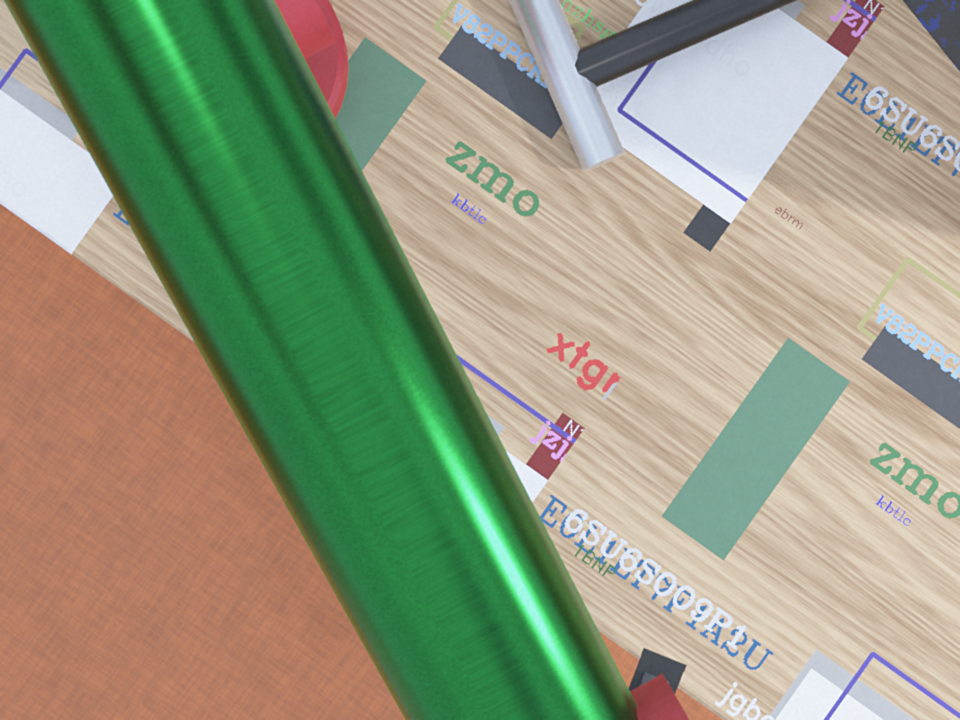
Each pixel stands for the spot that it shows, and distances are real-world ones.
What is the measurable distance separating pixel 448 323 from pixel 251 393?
50.2 centimetres

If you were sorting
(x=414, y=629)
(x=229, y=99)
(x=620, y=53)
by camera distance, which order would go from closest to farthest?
(x=229, y=99) → (x=414, y=629) → (x=620, y=53)

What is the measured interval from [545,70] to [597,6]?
0.188 ft

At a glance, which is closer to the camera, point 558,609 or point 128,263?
point 558,609

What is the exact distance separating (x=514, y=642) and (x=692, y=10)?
55.7cm

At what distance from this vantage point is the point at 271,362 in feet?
1.983

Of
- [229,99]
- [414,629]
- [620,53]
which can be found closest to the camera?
[229,99]

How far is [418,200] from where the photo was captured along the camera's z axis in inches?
43.86

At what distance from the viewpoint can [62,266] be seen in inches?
77.22

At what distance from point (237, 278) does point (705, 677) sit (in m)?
0.594

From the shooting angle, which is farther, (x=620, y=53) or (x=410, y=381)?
(x=620, y=53)

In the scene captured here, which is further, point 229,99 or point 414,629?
point 414,629

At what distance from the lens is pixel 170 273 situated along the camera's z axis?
60.7 cm

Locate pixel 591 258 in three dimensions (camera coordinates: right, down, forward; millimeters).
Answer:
(67, -61, 1113)

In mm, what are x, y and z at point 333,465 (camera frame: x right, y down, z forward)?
(-48, 35, 615)

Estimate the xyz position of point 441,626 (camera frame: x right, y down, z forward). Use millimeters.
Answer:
(-13, 90, 631)

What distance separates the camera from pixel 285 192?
1.937 ft

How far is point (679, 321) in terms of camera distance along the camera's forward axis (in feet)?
3.648

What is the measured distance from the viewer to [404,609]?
2.072ft

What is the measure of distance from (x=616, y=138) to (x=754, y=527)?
24.5 centimetres

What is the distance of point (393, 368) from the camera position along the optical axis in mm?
611

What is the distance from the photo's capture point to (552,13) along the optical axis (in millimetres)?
1090

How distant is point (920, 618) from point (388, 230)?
1.951 ft
